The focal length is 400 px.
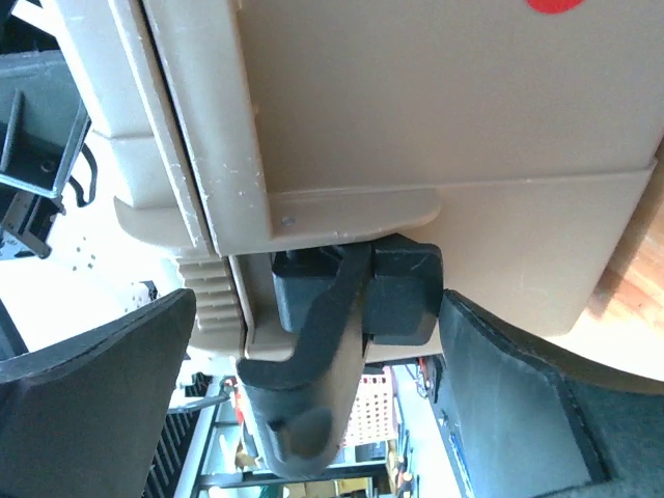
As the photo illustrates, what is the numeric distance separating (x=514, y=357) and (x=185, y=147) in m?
0.100

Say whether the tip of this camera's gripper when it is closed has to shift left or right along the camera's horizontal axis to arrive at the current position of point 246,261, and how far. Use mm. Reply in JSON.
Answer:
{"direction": "left", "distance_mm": 23}

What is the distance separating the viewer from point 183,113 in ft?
0.347

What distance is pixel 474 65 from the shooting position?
0.118 meters

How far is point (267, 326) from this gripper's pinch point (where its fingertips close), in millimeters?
25

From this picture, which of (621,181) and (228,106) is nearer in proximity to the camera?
(228,106)

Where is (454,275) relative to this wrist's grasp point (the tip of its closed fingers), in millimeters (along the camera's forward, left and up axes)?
(12, -57, 8)

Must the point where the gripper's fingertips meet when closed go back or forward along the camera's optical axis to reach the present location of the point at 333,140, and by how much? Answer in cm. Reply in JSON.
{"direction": "back", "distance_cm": 2.3}

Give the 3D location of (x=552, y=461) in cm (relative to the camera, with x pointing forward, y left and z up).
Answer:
(7.1, -4.0, -3.8)

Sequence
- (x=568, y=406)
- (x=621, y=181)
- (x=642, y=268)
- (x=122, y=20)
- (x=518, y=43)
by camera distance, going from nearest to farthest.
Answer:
1. (x=568, y=406)
2. (x=122, y=20)
3. (x=518, y=43)
4. (x=621, y=181)
5. (x=642, y=268)

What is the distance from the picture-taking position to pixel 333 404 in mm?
97

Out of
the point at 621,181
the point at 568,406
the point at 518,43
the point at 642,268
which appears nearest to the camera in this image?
the point at 568,406

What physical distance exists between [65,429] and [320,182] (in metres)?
0.093

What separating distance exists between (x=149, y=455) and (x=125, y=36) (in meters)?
0.113

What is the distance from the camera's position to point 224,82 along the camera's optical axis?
0.335ft

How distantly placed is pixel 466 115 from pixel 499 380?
0.079 m

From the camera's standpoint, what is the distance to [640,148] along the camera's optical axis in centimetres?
13.8

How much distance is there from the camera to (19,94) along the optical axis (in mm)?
166

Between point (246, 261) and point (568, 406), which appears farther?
point (246, 261)

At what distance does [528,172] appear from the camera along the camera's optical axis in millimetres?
138

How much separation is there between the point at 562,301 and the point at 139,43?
18.5 centimetres

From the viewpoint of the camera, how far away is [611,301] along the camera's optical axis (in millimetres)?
204

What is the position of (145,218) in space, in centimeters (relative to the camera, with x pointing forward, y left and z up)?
(13.3, 6.1, 0.9)

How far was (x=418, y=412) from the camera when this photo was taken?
2.391 feet

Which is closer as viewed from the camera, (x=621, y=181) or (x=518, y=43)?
(x=518, y=43)

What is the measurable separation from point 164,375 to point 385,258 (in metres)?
0.079

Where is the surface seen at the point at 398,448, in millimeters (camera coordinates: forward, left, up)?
(943, -164, -475)
